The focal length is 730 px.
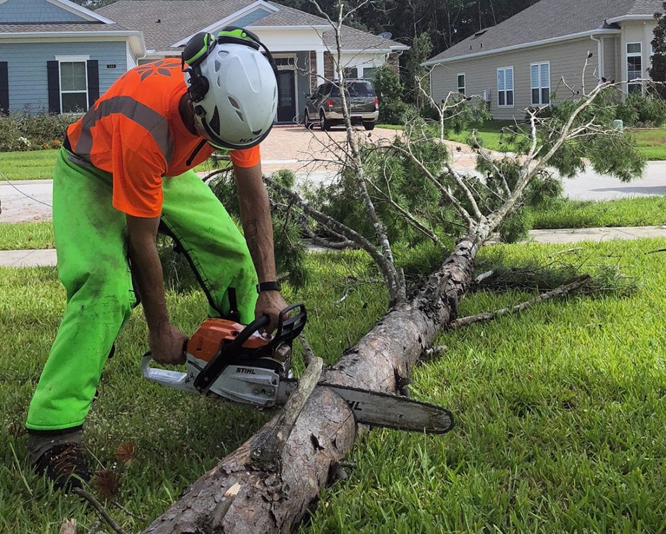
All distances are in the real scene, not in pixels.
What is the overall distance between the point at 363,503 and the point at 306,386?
1.41 ft

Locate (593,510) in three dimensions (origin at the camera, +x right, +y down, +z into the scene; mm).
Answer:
(801, 750, 2234)

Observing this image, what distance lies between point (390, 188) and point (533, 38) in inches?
1023

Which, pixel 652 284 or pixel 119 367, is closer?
pixel 119 367

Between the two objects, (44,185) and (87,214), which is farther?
(44,185)

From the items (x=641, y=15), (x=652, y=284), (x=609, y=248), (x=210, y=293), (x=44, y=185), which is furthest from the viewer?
(x=641, y=15)

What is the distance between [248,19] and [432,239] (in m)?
28.3

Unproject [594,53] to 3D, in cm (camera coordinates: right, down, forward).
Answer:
(927, -758, 2572)

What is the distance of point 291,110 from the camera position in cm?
3216

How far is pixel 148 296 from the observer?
260cm

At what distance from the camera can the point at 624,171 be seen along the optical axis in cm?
712

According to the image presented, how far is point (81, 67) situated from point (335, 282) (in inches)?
842

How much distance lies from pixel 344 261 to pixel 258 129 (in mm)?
3795

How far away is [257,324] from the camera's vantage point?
2.59 m

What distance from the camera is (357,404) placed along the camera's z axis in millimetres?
2561

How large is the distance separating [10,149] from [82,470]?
2085cm

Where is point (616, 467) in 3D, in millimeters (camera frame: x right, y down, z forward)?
(971, 687, 2490)

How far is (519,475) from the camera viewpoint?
248 centimetres

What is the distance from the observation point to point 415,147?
5.91 metres

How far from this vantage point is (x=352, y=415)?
258cm

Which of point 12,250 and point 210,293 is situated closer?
point 210,293

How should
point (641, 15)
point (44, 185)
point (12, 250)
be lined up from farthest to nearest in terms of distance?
point (641, 15) > point (44, 185) > point (12, 250)

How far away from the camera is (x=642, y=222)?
7723 mm
